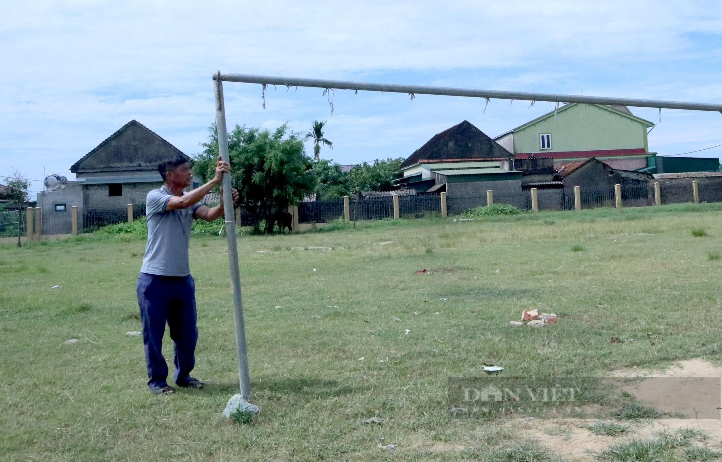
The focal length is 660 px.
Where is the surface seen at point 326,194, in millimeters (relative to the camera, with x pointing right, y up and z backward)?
(-2282, 2451, -43875)

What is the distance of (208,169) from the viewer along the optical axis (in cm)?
2759

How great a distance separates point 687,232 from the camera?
17547mm

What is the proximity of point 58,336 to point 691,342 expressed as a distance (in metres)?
6.35

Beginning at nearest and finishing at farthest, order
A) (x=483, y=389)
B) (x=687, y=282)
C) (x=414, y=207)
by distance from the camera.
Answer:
(x=483, y=389) → (x=687, y=282) → (x=414, y=207)

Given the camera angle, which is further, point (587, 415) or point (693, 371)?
point (693, 371)

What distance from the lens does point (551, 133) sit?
51219 millimetres

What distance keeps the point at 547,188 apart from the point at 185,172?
1467 inches

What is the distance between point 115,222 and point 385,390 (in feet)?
104

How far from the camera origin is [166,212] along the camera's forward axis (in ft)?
16.3

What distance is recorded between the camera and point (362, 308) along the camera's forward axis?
8.25 metres

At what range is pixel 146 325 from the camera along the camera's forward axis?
4.90m

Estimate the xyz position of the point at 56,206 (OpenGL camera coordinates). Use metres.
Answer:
(-18.37, 1.47, -39.62)

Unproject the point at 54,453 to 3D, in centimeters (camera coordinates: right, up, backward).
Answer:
(-178, -129, -381)

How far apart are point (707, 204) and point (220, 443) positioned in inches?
1343

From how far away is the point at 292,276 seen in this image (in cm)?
1220

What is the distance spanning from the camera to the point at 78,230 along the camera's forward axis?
33.0 metres

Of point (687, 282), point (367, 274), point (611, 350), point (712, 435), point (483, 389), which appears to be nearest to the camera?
point (712, 435)

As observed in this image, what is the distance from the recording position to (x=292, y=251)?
18500 millimetres

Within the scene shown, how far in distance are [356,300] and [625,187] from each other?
106 feet

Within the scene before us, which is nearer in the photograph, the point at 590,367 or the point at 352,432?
the point at 352,432

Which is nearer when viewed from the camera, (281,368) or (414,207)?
(281,368)

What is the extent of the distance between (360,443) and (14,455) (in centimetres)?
200
